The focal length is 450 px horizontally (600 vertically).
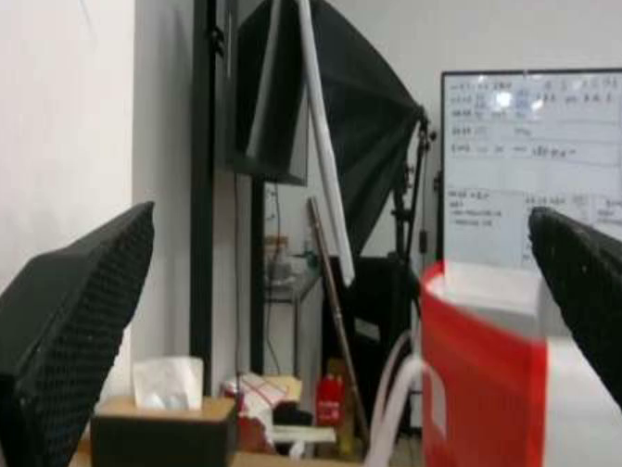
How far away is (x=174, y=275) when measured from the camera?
40.50 inches

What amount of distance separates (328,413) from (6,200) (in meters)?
1.94

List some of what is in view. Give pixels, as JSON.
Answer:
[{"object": "takeout bag", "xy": [487, 407]}]

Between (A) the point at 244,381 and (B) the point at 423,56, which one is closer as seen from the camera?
(A) the point at 244,381

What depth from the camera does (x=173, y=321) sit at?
1.03m

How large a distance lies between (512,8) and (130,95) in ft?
7.59

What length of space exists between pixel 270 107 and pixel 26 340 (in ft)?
3.21

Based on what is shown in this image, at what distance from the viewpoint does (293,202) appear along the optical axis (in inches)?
106.80

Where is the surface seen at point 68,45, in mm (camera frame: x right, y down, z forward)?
(-480, -277, 853)

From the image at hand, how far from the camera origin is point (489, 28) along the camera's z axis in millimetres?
2488

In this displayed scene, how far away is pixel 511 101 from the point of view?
233.8 cm

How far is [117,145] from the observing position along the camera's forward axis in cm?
84.7

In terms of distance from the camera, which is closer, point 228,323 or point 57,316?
point 57,316

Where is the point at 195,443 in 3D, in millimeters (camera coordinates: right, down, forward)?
(-189, 254, 738)

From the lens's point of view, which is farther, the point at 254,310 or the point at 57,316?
the point at 254,310

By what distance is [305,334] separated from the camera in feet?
7.53

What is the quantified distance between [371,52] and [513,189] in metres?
1.37

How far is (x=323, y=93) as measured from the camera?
1.27 meters
